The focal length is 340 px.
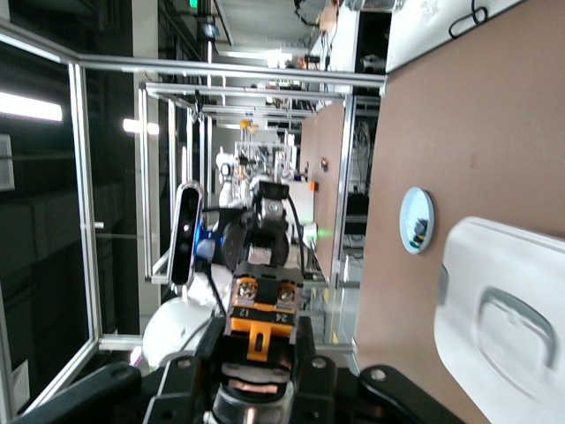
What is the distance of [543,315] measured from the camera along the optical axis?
33.7 cm

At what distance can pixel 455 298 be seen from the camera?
1.609 feet

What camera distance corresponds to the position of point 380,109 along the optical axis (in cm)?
131.2

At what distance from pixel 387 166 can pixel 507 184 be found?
0.621 m

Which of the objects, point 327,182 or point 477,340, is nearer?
point 477,340

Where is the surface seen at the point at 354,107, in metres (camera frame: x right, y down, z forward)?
(0.396, -0.602, 1.936)

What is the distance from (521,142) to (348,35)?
1.715 m

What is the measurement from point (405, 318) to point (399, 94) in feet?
2.363

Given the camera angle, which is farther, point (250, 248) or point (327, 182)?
point (327, 182)

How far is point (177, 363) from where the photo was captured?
11.6 cm

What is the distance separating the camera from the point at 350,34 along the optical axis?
197.4 cm

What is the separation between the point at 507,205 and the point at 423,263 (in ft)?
1.143

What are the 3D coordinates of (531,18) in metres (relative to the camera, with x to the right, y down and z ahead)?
(0.417, -0.329, 0.575)

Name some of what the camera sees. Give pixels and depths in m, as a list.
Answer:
- switch (262, 311): 0.141 m

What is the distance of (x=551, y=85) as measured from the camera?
20.70 inches

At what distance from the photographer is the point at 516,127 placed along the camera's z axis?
0.598 metres

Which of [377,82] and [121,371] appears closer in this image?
[121,371]

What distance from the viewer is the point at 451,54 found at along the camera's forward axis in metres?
0.816
